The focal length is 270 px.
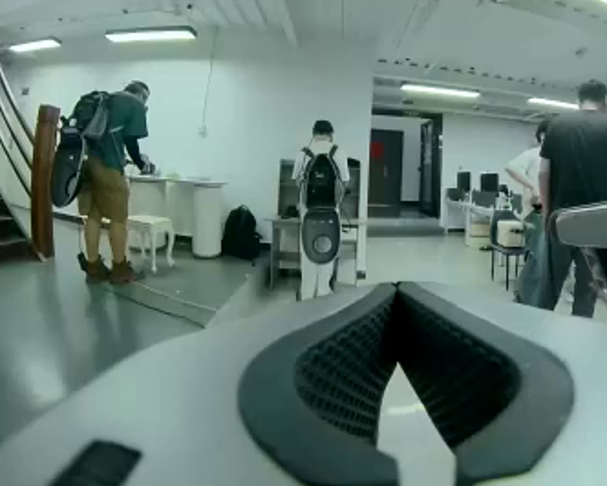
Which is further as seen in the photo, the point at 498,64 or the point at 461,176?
the point at 461,176

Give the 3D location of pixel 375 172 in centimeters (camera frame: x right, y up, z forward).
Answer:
(124.3, 120.9, 464.0)

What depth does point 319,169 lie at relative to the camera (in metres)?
2.114

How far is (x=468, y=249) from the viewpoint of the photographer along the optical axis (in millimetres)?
3999

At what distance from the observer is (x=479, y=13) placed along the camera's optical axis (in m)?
1.595

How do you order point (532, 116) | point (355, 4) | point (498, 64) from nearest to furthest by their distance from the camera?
1. point (355, 4)
2. point (498, 64)
3. point (532, 116)

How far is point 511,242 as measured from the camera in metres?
2.441

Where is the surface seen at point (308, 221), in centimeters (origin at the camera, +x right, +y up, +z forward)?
(3.1, 15.4, 212.6)

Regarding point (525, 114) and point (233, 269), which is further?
point (525, 114)

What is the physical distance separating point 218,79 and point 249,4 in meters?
0.935

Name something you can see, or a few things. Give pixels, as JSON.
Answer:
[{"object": "backpack", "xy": [92, 119]}]

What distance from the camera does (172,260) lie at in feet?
8.894

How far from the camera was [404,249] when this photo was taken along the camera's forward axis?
4.116 m

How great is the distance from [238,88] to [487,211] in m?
3.751

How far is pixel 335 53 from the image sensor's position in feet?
8.501

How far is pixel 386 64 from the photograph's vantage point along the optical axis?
305.8cm

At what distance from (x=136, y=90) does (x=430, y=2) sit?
102.26 inches

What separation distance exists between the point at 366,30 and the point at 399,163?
2662 millimetres
